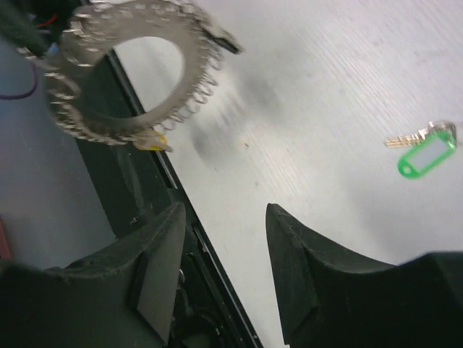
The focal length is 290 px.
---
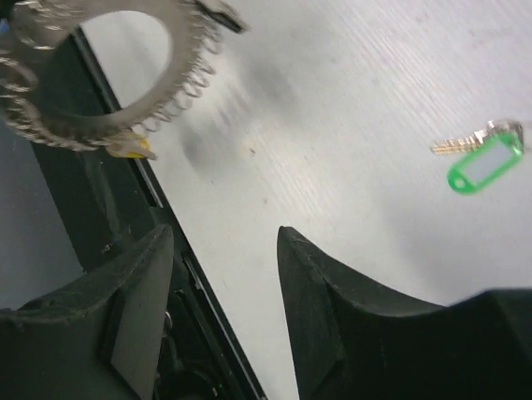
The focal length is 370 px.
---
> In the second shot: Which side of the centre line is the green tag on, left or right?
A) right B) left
A
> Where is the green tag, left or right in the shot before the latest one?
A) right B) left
A
